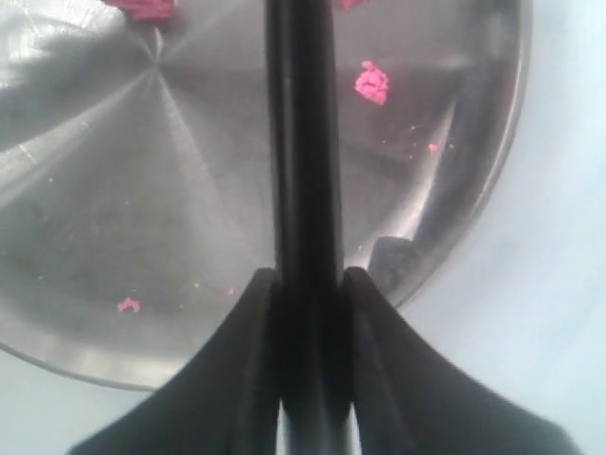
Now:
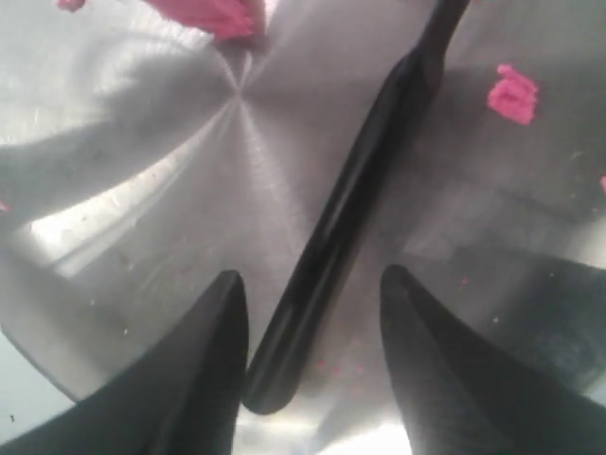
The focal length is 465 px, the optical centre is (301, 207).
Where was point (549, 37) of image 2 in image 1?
[397, 42]
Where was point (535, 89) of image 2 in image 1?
[387, 80]
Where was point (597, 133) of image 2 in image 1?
[427, 114]
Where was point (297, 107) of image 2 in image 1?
[207, 80]
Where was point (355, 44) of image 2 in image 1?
[256, 32]
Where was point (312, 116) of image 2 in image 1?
[220, 88]
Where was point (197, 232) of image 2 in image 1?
[114, 186]
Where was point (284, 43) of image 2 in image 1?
[196, 25]
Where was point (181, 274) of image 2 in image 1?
[97, 224]
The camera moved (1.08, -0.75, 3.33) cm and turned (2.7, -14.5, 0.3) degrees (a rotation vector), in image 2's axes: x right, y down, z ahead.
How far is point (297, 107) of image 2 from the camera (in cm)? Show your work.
Match in image 1: (207, 80)
Lens distortion: small
Without the rotation = (207, 80) rotated by (-2.7, 14.5, -0.3) degrees = (326, 106)
Shift in x = 326 - 297 = 29 px
Pixels from centre = 326 - 301 = 25 px
Depth = (focal length * move right - pixels from centre * move ahead) / shift = (465 * 1.08 - 25 * 3.33) / 29 = (502.2 - 83.25) / 29 = 418.95 / 29 = 14.4 cm
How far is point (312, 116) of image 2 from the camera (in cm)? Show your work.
Match in image 1: (220, 88)
Lens distortion: small
Without the rotation = (220, 88) rotated by (-2.7, 14.5, -0.3) degrees = (338, 113)
Shift in x = 338 - 312 = 26 px
Pixels from centre = 338 - 301 = 37 px
Depth = (focal length * move right - pixels from centre * move ahead) / shift = (465 * 1.08 - 37 * 3.33) / 26 = (502.2 - 123.21) / 26 = 378.99 / 26 = 14.6 cm
